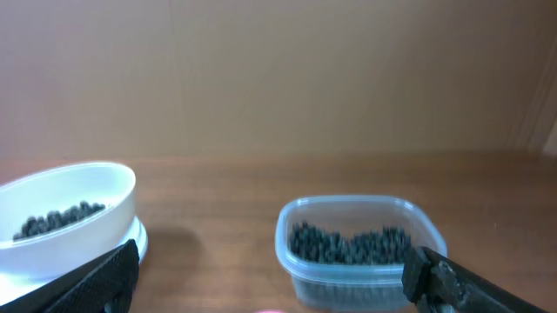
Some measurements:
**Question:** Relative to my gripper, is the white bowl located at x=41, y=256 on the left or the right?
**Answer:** left

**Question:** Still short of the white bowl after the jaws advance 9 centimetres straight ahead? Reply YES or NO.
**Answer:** YES

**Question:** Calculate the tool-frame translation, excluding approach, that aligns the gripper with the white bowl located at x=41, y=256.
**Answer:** 21.5 centimetres to the left, 11.9 centimetres down

